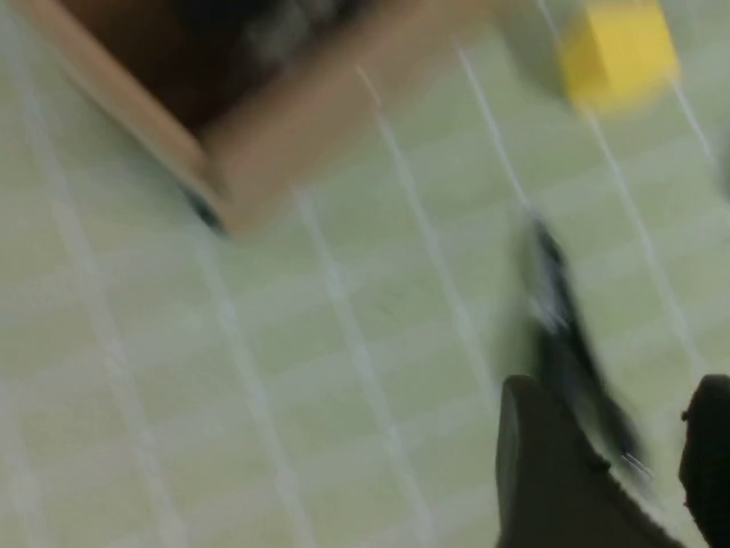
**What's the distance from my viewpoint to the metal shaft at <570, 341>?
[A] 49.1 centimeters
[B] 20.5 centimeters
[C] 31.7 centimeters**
[C] 31.7 centimeters

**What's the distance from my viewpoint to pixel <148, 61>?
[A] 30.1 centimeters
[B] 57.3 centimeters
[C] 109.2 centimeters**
[A] 30.1 centimeters

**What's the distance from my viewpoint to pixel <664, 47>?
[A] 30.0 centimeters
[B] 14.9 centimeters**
[A] 30.0 centimeters

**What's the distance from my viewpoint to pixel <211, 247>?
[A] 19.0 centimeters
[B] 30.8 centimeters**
[B] 30.8 centimeters

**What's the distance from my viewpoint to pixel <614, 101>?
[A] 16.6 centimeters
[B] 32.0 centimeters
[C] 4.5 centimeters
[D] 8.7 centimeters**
[B] 32.0 centimeters

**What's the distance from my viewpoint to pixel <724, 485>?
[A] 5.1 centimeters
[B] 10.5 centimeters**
[B] 10.5 centimeters

